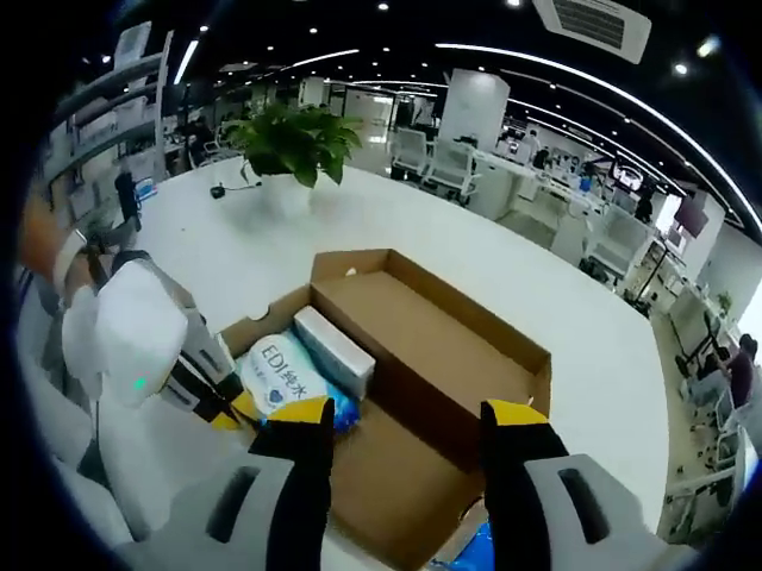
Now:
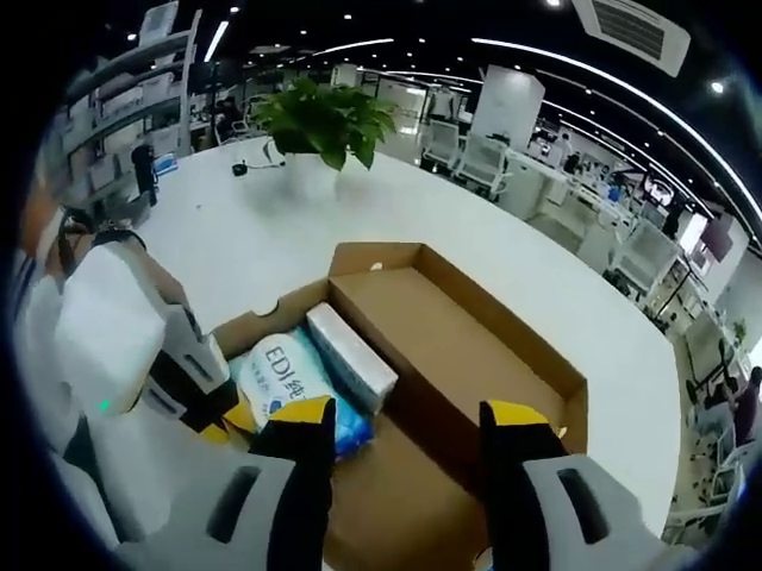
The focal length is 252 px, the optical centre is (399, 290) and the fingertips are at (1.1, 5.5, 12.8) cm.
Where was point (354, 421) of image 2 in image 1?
[341, 401]
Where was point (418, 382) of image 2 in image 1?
[399, 368]
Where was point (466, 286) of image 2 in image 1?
[432, 283]
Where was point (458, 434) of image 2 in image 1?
[441, 413]
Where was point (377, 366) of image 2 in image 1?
[360, 356]
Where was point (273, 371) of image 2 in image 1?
[269, 366]
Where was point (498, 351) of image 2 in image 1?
[466, 337]
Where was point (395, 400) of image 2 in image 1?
[377, 383]
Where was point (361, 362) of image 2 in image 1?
[345, 354]
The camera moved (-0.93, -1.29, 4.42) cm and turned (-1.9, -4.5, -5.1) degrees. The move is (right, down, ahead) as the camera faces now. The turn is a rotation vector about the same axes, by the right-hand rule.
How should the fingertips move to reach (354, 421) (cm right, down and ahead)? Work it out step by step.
In image 1: (341, 401)
Lens distortion: too large to triangulate
Depth by eye ≈ 19.2 cm
Right of the camera ≈ -3.9 cm
Down from the camera ≈ 11.2 cm
Offset = (right, down, depth) − fingertips = (-3.9, 11.2, 19.2) − (1.1, 5.5, 12.8) = (-5.0, 5.7, 6.4) cm
Between the fingers? no
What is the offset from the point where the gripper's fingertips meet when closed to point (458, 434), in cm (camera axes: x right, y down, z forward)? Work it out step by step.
In image 1: (441, 413)
Lens distortion: too large to triangulate
Depth by eye ≈ 18.7 cm
Right of the camera ≈ 5.1 cm
Down from the camera ≈ 12.5 cm
Offset = (right, down, depth) − fingertips = (5.1, 12.5, 18.7) − (1.1, 5.5, 12.8) = (4.0, 7.0, 5.9) cm
Between the fingers? no
